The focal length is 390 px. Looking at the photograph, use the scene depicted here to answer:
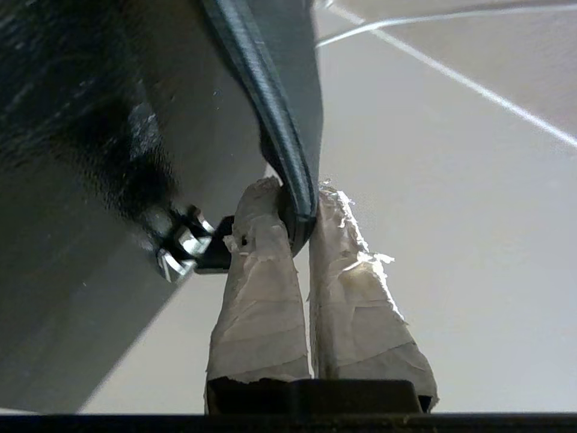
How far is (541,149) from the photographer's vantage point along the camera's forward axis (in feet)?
1.492

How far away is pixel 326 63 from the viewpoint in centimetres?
48.1

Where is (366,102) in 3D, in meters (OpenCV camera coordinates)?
(0.093, -0.138, 0.472)

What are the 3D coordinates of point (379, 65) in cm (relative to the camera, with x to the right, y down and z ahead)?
(10.7, -17.9, 46.3)

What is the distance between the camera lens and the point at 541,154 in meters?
0.455

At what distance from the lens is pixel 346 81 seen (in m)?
0.475

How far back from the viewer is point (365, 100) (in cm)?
47.1

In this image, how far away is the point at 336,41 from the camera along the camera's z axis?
18.45 inches

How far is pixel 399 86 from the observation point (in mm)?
471

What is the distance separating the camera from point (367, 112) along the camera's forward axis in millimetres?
471

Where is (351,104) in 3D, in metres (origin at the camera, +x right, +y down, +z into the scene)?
(0.076, -0.136, 0.473)

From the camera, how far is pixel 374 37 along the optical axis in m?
0.456
